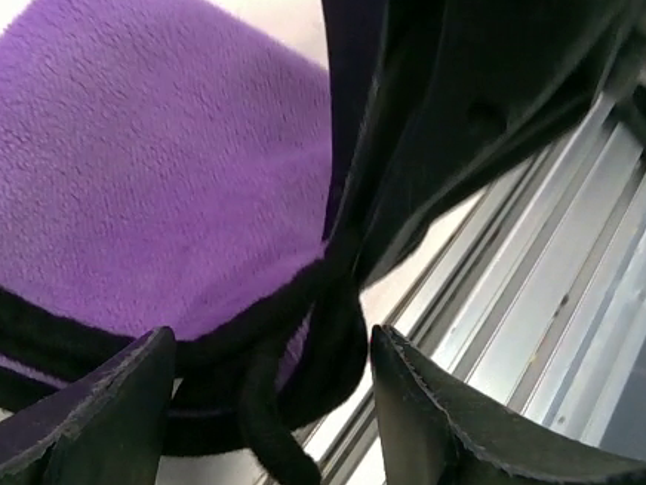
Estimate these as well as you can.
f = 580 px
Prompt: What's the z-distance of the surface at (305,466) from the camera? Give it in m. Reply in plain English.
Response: The estimated depth of the surface at (305,466) from the camera is 0.112 metres.

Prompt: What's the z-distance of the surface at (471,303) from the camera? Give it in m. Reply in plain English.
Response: The estimated depth of the surface at (471,303) from the camera is 0.248 metres.

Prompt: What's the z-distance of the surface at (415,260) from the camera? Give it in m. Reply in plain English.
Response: The estimated depth of the surface at (415,260) from the camera is 0.241 metres.

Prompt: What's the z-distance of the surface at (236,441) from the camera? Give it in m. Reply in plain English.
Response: The estimated depth of the surface at (236,441) from the camera is 0.141 metres.

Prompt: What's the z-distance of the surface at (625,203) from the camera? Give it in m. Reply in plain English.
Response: The estimated depth of the surface at (625,203) from the camera is 0.312 metres.

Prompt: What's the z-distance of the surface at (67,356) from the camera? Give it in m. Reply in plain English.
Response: The estimated depth of the surface at (67,356) from the camera is 0.149 metres.

